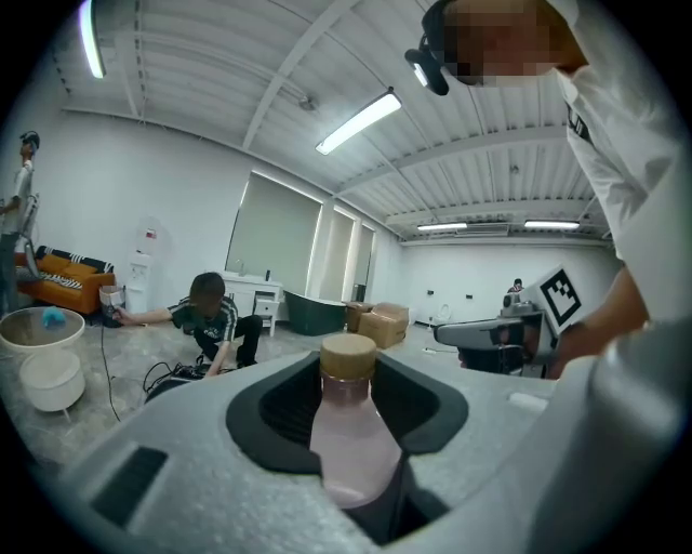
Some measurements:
**Estimate depth: the spot at pixel x=475, y=251. Report lengths in m. Just the number.**
3.92

**Estimate the camera's range to the spot at pixel x=315, y=144. Report lengths in m. Just the number.**
2.11

**Find how much deeper the spot at pixel x=346, y=205 is than the spot at pixel x=268, y=198 in this image. Report lengths in m. Just the number.**
1.20

**Give me the range from the camera to the spot at pixel x=385, y=137. Report lengths in m. Just the number.**
1.82

**Give me the range from the camera to the spot at pixel x=436, y=292. Report lengths in m. Just the number.**
4.60

**What's the straight distance from the spot at pixel x=315, y=144 over to the spot at pixel x=385, y=137 in m? Just the number.**
1.06

**what depth is the spot at pixel x=479, y=250 at
Report lengths in m. Just the number.**
3.84

**What's the straight distance from the spot at pixel x=268, y=198 over to the spot at pixel x=346, y=205 in m? Just the number.**
1.87

